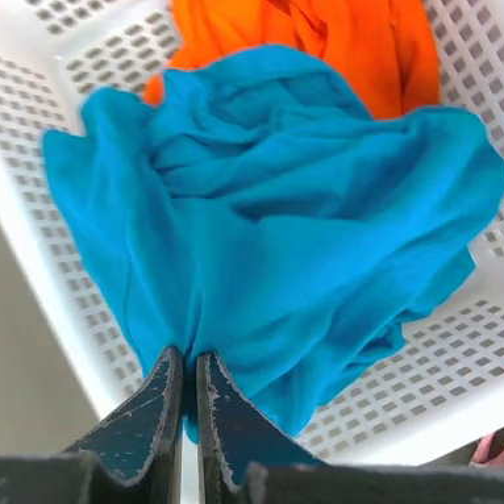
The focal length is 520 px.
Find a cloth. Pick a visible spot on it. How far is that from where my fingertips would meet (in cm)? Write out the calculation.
Where the fingertips would meet: at (192, 357), depth ≈ 14.9 cm
Cloth: at (358, 19), depth ≈ 27.0 cm
Ahead = object depth - fingertip depth = 27.0 - 14.9 = 12.1 cm
Right of the fingertips ≈ 8.5 cm
Down from the fingertips ≈ -16.2 cm
Distance = √(ahead² + right² + down²) = √(12.1² + 8.5² + (-16.2)²) = 21.9 cm
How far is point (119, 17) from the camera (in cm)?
34.9
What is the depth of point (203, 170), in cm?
24.3
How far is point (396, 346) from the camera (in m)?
0.28
